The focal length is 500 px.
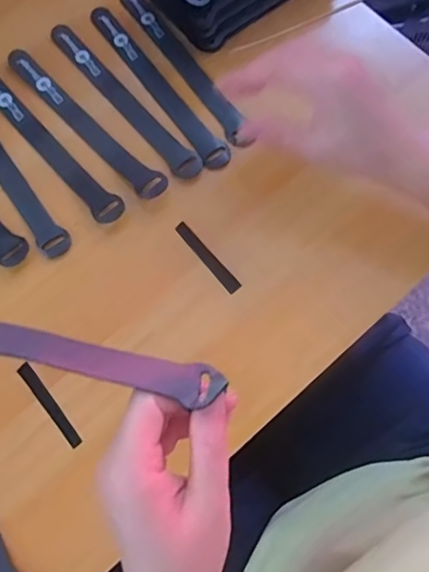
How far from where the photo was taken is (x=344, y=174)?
1.148ft

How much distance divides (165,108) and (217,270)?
15.9 centimetres

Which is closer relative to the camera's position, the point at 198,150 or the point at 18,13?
the point at 198,150

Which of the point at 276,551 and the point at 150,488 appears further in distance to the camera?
the point at 276,551

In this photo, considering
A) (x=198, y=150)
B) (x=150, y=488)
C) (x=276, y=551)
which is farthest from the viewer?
(x=198, y=150)

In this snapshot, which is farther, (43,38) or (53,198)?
(43,38)

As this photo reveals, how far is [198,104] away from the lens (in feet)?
1.441

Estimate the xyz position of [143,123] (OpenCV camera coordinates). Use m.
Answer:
(-0.063, -0.145, 0.434)

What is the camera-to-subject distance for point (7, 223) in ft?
1.335

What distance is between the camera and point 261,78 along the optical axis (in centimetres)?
33.2

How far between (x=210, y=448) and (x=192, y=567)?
0.179ft

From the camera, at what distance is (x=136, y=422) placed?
239 millimetres

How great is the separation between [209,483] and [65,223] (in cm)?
24.8

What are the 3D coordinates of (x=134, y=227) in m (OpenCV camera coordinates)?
(-0.067, -0.049, 0.414)

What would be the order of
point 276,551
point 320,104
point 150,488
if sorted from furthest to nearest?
point 276,551 > point 320,104 > point 150,488

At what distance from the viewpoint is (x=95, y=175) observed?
41.8 cm

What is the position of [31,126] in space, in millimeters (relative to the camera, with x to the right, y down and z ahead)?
(-164, -142, 434)

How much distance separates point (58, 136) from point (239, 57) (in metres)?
0.180

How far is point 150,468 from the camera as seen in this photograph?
0.784ft

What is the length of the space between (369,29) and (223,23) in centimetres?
14.7

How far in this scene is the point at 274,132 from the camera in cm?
35.0

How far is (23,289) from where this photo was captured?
38.6cm

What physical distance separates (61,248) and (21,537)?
0.209 m
